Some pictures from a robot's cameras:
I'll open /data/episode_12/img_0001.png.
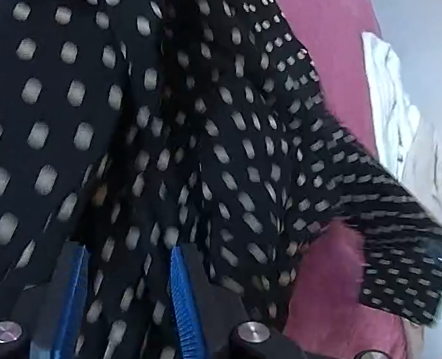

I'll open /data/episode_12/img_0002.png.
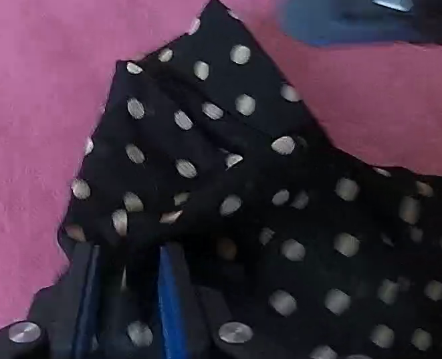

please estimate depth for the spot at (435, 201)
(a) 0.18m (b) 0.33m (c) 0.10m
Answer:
(a) 0.18m
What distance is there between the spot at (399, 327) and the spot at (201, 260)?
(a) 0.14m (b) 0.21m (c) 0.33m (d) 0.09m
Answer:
(d) 0.09m
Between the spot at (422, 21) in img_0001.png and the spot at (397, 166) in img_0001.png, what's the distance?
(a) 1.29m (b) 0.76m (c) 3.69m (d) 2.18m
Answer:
(a) 1.29m
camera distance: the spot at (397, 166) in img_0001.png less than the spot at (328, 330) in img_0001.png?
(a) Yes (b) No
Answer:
(b) No
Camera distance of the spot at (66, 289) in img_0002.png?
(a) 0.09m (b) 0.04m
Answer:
(a) 0.09m
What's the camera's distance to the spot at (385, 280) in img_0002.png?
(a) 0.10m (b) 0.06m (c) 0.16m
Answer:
(c) 0.16m
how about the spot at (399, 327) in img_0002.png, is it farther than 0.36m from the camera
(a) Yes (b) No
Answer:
(b) No
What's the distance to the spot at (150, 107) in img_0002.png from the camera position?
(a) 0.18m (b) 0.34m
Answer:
(a) 0.18m
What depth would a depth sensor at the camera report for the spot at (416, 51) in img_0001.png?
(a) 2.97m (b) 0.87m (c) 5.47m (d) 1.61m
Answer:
(d) 1.61m
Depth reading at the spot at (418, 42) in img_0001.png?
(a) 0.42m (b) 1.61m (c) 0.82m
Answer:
(b) 1.61m
